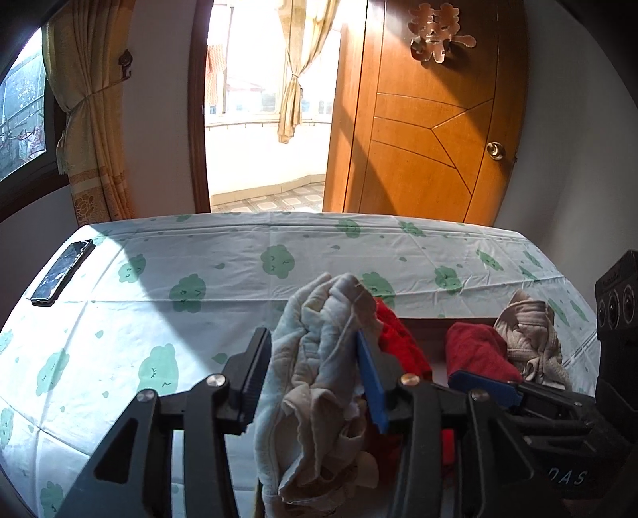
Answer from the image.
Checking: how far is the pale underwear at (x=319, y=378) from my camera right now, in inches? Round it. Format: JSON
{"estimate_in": 4}
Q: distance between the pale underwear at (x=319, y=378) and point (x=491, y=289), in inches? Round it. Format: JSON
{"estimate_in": 13}
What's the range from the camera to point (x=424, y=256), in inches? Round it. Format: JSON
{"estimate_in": 14}
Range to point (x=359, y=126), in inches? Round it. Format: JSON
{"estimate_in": 40}
